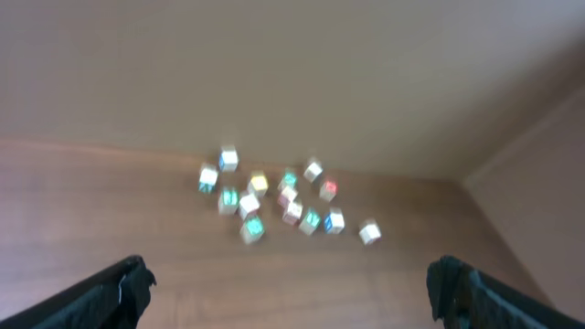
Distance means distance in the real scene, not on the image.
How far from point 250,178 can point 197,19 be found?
32.7cm

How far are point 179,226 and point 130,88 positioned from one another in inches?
9.69

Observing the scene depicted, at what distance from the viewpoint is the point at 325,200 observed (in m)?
0.69

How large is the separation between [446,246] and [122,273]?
2.714 ft

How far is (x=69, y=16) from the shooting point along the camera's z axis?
0.39m

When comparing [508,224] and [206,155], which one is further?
[508,224]

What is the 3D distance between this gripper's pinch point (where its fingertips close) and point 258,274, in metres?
0.44

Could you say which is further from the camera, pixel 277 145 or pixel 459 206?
pixel 459 206

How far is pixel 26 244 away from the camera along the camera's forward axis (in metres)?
0.40

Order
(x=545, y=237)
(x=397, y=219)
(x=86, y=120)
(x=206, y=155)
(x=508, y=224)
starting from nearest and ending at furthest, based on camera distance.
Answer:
1. (x=86, y=120)
2. (x=206, y=155)
3. (x=397, y=219)
4. (x=545, y=237)
5. (x=508, y=224)

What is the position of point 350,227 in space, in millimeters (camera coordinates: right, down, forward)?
(128, 138, 666)

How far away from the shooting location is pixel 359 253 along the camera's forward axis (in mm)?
626

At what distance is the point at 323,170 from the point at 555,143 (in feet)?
2.16

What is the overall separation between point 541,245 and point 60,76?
1.16m

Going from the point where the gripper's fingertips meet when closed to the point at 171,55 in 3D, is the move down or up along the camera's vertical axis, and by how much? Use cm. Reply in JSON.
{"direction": "up", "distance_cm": 20.8}

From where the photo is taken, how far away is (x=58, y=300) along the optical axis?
6.4 centimetres

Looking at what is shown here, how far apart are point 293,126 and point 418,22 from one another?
304 mm

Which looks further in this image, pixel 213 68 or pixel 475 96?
pixel 475 96

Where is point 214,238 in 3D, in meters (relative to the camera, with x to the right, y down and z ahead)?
(-0.138, 0.129, 0.519)

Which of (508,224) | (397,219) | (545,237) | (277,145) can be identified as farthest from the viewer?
(508,224)

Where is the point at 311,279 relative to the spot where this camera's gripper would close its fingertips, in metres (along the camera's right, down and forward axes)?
(0.034, 0.174, 0.446)

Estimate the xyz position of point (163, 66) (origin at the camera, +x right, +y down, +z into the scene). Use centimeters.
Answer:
(-21.0, -16.0, 47.6)

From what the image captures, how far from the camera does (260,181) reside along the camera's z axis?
2.013 feet

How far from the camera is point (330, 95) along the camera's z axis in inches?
23.69

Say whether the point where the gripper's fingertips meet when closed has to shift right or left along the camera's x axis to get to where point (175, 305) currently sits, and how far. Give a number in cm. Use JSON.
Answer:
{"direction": "left", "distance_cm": 16.9}

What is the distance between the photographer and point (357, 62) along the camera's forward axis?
1.817 ft

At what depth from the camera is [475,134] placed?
83.3 cm
